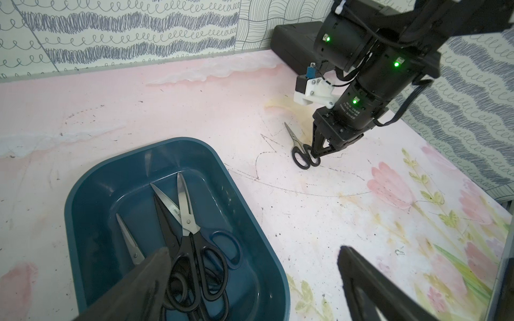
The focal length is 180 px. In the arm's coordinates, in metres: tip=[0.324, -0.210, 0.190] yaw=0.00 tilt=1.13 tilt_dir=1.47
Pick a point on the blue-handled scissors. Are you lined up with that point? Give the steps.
Blue-handled scissors: pixel (209, 233)
Where the gripper would land if lowered straight down: (228, 285)
Offset right in the image ≈ -0.031 m
Offset up in the image ≈ 0.054 m
Image right, in the arm's axes = (cos(yaw), sin(yaw)) = (cos(0.00), sin(0.00)) = (1.000, 0.000)
Image up, in the arm's axes = (-sin(yaw), cos(yaw)) = (0.000, 1.000)
Move = offset right × image right + offset up × image up = -0.031 × (1.000, 0.000) + 0.054 × (0.000, 1.000) = (-0.031, 0.054) m
New position = tip + move = (0.324, -0.210) + (-0.031, 0.054) = (0.293, -0.156) m
Length of the move = √((-0.031)² + 0.054²) = 0.062 m
Lined up (within 0.02 m)? 0.062 ≥ 0.02, so no
